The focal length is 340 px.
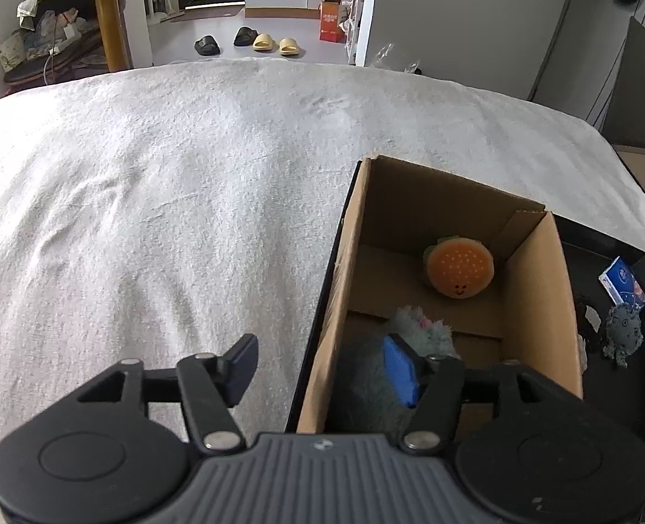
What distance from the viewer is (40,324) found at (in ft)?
0.729

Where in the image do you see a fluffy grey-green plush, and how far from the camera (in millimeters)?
(422, 335), 173 millimeters

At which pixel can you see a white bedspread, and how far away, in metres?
(166, 211), 0.307 metres

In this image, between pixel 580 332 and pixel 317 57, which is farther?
pixel 317 57

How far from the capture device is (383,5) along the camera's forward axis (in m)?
1.045

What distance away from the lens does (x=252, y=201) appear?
317mm

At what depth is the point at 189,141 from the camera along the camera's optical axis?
0.380m

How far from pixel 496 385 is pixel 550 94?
169.3cm

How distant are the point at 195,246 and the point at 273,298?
89 mm

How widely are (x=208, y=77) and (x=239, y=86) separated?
0.228 feet

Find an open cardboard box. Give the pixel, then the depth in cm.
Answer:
[532,303], 20.6 cm

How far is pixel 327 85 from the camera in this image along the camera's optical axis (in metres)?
0.484

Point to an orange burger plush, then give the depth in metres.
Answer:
(459,271), 0.232 metres

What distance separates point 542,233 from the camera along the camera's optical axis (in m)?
0.209

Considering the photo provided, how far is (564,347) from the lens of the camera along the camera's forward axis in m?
0.158

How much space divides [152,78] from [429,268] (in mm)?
554

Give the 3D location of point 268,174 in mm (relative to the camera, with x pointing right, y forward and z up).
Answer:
(-56, 344, 91)

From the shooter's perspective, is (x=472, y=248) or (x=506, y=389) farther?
(x=472, y=248)

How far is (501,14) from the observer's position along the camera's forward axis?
100.1 cm

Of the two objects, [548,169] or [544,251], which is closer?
[544,251]

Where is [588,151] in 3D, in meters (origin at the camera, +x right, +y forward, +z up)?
(0.491, 0.460, 0.202)
